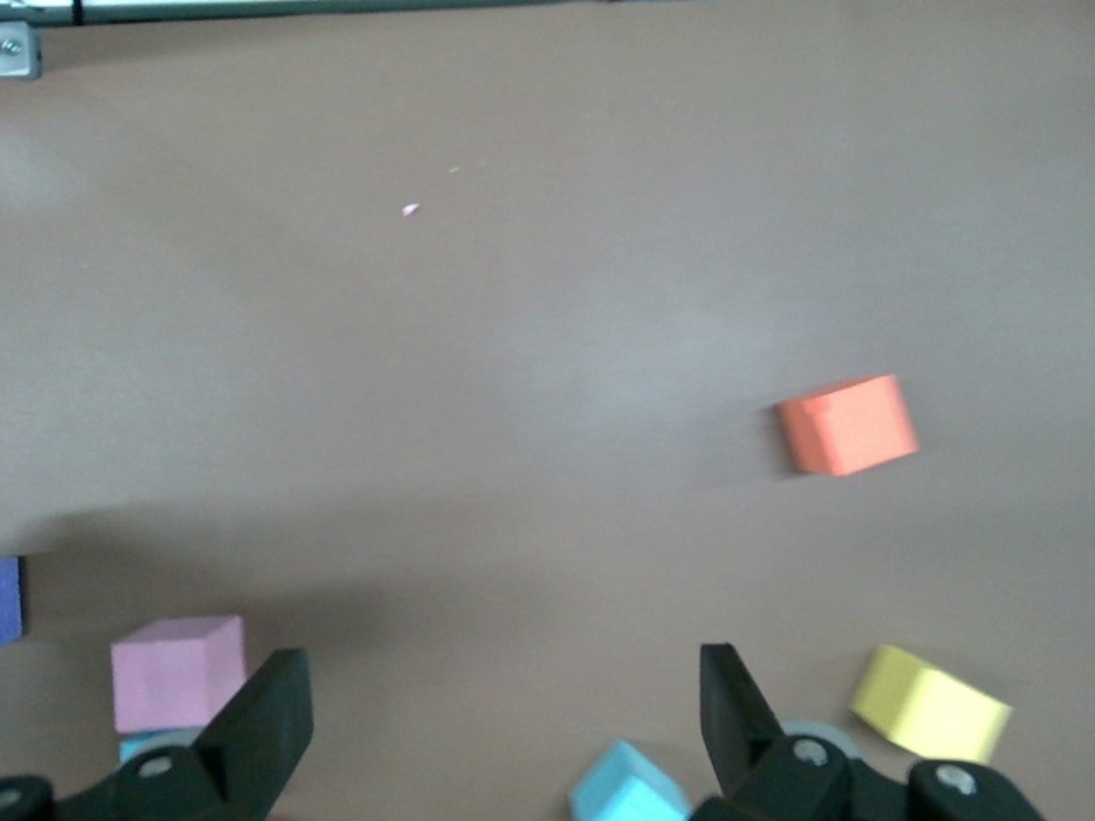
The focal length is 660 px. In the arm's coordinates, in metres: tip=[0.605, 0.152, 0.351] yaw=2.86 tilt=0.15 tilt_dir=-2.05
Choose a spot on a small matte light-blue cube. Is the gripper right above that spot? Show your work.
Small matte light-blue cube: pixel (621, 787)
Where the gripper would land: (520, 503)
Gap right in the picture ≈ 0.071 m
Gap up in the picture ≈ -0.197 m
Picture right, in the arm's axes = (cos(yaw), sin(yaw)) = (cos(2.86), sin(2.86)) = (-0.961, 0.278)
Picture up, in the arm's axes = (-sin(yaw), cos(yaw)) = (-0.278, -0.961)
Move = gap right · picture right + gap up · picture up = 0.071 · (-0.961, 0.278) + (-0.197) · (-0.278, -0.961) = (-0.013, 0.209) m
Target = tip + move = (0.605, 0.152) + (-0.013, 0.209) = (0.592, 0.361) m
Length of the move = √((-0.013)² + 0.209²) = 0.209 m
Lined up (within 0.02 m)? 0.209 ≥ 0.02, so no
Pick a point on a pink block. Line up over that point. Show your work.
Pink block: pixel (180, 671)
Where the gripper would land: (520, 503)
Gap right in the picture ≈ -0.230 m
Gap up in the picture ≈ -0.104 m
Picture right, in the arm's axes = (cos(yaw), sin(yaw)) = (cos(2.86), sin(2.86)) = (-0.961, 0.278)
Picture up, in the arm's axes = (-sin(yaw), cos(yaw)) = (-0.278, -0.961)
Move = gap right · picture right + gap up · picture up = -0.230 · (-0.961, 0.278) + (-0.104) · (-0.278, -0.961) = (0.250, 0.036) m
Target = tip + move = (0.605, 0.152) + (0.250, 0.036) = (0.855, 0.188) m
Length of the move = √(0.250² + 0.036²) = 0.253 m
Lined up before the move (within 0.02 m)? 0.253 ≥ 0.02, so no
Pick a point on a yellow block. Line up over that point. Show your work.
Yellow block: pixel (917, 705)
Where the gripper would land: (520, 503)
Gap right in the picture ≈ 0.286 m
Gap up in the picture ≈ -0.144 m
Picture right, in the arm's axes = (cos(yaw), sin(yaw)) = (cos(2.86), sin(2.86)) = (-0.961, 0.278)
Picture up, in the arm's axes = (-sin(yaw), cos(yaw)) = (-0.278, -0.961)
Move = gap right · picture right + gap up · picture up = 0.286 · (-0.961, 0.278) + (-0.144) · (-0.278, -0.961) = (-0.235, 0.218) m
Target = tip + move = (0.605, 0.152) + (-0.235, 0.218) = (0.370, 0.370) m
Length of the move = √((-0.235)² + 0.218²) = 0.321 m
Lined up before the move (within 0.02 m)? 0.321 ≥ 0.02, so no
